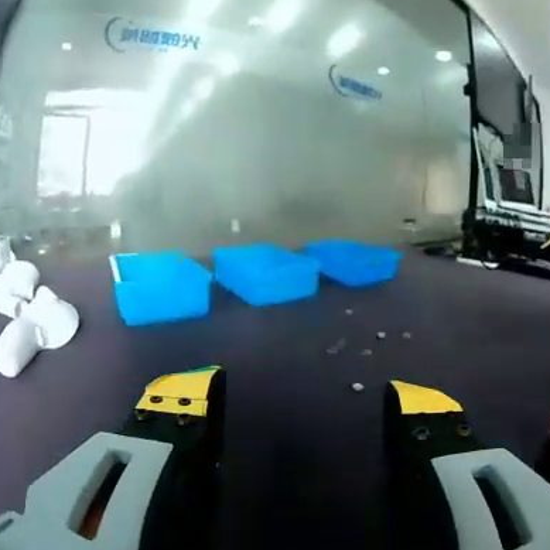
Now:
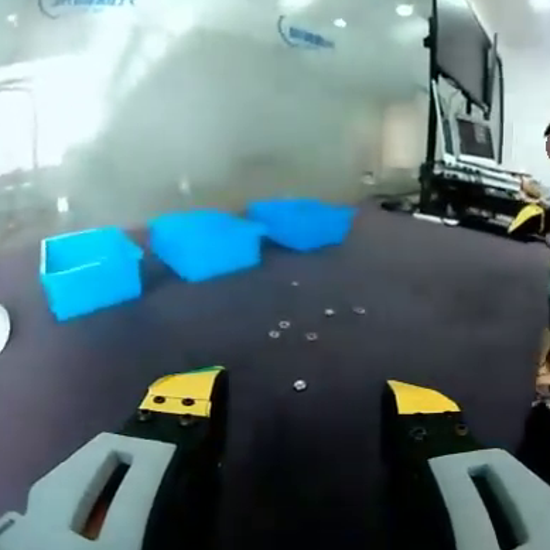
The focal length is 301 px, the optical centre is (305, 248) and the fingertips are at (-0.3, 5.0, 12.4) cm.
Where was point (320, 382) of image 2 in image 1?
[374, 388]
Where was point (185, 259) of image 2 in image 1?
[248, 286]
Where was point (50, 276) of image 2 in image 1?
[123, 284]
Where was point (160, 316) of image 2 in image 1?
[226, 330]
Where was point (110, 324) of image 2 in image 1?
[177, 334]
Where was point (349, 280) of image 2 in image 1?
[398, 311]
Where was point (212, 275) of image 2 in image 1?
[274, 301]
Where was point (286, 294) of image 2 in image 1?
[341, 319]
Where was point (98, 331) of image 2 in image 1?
[165, 338]
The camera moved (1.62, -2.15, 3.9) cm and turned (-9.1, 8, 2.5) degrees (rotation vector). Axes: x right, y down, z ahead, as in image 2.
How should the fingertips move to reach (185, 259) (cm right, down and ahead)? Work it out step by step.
Match in image 1: (248, 286)
Lens distortion: too large to triangulate
Depth ≈ 33.4 cm
Right of the camera ≈ -14.0 cm
Down from the camera ≈ 1.3 cm
From the fingertips = (right, down, depth) − fingertips = (-14.0, 1.3, 33.4) − (-0.3, 5.0, 12.4) = (-13.7, -3.7, 21.0) cm
Between the fingers? no
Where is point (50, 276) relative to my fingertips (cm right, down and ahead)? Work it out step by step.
Match in image 1: (123, 284)
Lens distortion: large, but it mostly cancels out here
Without the rotation = (123, 284) rotated by (9.1, -8, -2.5) degrees = (63, 247)
Shift in y = 247 − 276 = -29 px
Pixels from centre = 247 − 248 = -1 px
Depth = (focal length × move down − pixels from centre × move ahead) ÷ shift = (301 × (-2.15) − (-1) × 3.9) ÷ (-29) = (-647.15 − (-3.9)) ÷ (-29) = -643.25 ÷ (-29) = 22.2 cm
Right of the camera ≈ -25.9 cm
Down from the camera ≈ 2.8 cm
From the fingertips = (right, down, depth) − fingertips = (-25.9, 2.8, 22.2) − (-0.3, 5.0, 12.4) = (-25.6, -2.2, 9.8) cm
Between the fingers? no
